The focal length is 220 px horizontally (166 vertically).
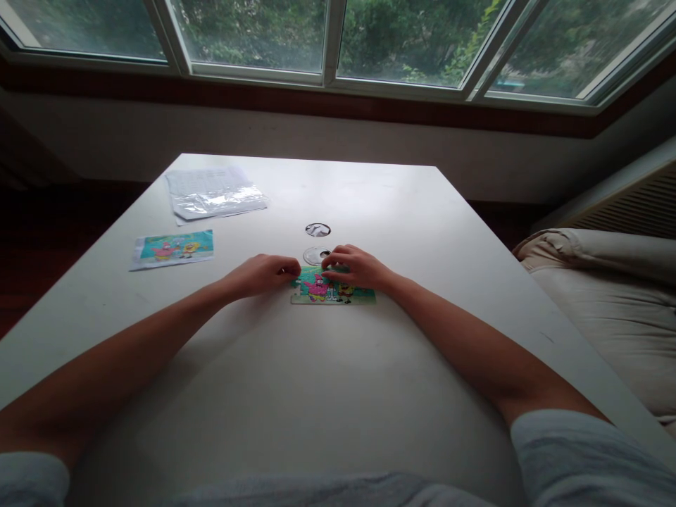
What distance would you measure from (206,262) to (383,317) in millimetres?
366

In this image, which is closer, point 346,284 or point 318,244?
point 346,284

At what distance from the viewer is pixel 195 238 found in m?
0.46

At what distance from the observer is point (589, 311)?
108.3cm

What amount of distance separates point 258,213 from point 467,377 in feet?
1.84

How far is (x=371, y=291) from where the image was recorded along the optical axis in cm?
41.7

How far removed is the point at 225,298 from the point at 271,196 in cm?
41.8

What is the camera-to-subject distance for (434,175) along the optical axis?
2.636 feet

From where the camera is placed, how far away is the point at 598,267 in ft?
3.83

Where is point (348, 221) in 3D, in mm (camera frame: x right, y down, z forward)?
(25, -110, 567)

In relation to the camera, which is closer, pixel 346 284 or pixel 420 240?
pixel 346 284

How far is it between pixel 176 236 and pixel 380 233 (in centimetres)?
46.6

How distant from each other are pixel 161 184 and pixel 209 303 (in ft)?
1.84

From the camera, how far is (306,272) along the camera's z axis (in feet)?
1.41

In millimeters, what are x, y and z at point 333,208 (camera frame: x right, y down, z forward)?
(-13, -164, 599)

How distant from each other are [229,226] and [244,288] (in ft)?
0.88

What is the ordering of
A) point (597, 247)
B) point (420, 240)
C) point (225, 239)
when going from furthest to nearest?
1. point (597, 247)
2. point (420, 240)
3. point (225, 239)

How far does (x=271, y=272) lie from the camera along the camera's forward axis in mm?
337

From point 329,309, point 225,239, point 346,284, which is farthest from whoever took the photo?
point 225,239

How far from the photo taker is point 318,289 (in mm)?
405

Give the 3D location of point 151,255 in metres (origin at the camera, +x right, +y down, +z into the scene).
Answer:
(-0.380, 0.005, 0.418)

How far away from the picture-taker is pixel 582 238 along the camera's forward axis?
111.4 cm

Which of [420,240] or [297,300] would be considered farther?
[420,240]
